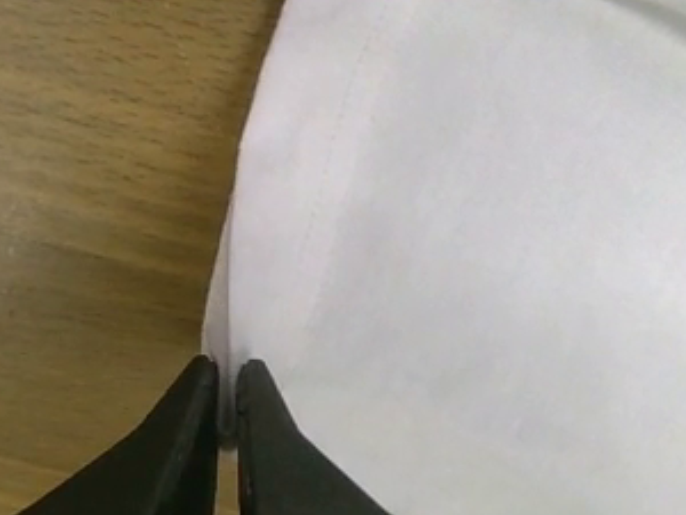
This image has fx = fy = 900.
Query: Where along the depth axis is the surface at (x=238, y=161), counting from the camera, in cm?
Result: ~16.4 cm.
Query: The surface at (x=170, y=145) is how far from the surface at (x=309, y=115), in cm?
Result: ~2.6 cm.
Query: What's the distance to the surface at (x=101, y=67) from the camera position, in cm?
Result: ~15.5 cm.
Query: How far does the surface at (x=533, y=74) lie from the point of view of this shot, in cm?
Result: ~16.8 cm.
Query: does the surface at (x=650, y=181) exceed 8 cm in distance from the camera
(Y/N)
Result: Y.
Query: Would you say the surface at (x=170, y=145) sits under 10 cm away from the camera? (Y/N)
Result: N.
